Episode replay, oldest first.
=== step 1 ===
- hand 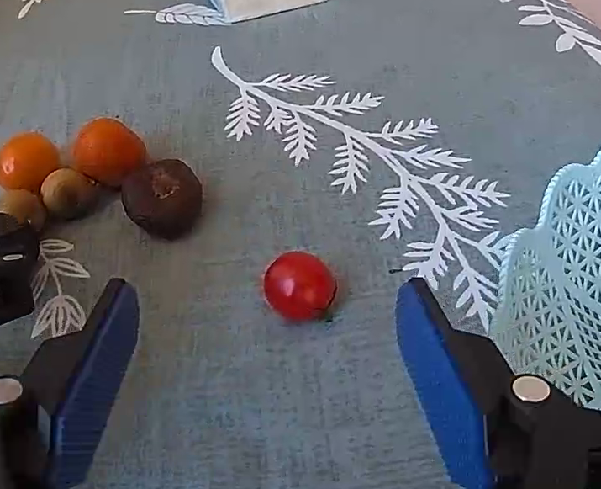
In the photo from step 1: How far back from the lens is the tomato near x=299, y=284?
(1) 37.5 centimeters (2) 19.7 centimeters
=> (2) 19.7 centimeters
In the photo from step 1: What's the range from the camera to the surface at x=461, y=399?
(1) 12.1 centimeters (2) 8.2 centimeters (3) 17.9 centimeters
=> (2) 8.2 centimeters
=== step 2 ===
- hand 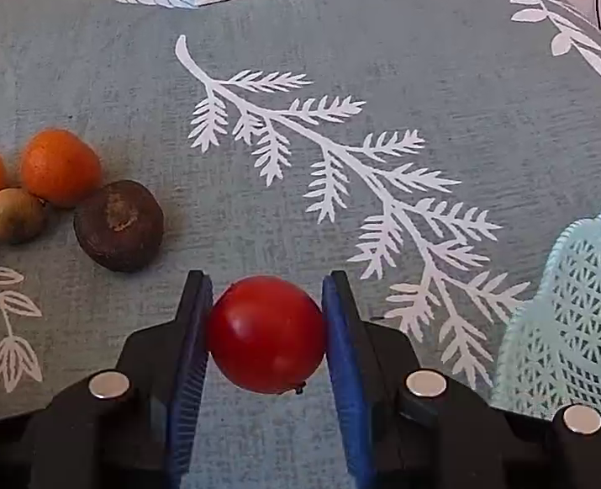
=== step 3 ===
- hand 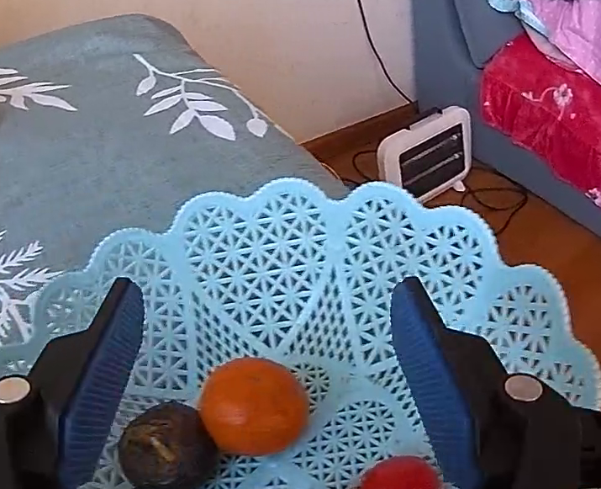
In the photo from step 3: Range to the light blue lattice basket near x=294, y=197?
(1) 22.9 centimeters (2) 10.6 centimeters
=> (1) 22.9 centimeters
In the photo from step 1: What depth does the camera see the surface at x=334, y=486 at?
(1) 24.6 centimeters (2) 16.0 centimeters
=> (2) 16.0 centimeters
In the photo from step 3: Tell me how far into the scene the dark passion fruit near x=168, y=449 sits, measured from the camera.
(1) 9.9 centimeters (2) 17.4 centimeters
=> (2) 17.4 centimeters
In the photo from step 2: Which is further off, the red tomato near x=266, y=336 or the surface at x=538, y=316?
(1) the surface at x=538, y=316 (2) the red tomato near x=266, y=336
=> (1) the surface at x=538, y=316
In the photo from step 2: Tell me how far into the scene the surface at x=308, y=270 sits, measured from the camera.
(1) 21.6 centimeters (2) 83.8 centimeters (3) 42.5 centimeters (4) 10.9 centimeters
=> (1) 21.6 centimeters
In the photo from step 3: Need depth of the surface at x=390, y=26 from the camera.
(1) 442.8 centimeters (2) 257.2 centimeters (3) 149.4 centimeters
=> (3) 149.4 centimeters
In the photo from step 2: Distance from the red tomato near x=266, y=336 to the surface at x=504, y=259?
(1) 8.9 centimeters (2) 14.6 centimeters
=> (2) 14.6 centimeters
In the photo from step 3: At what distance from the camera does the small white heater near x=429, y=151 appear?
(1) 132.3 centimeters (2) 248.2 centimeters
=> (1) 132.3 centimeters
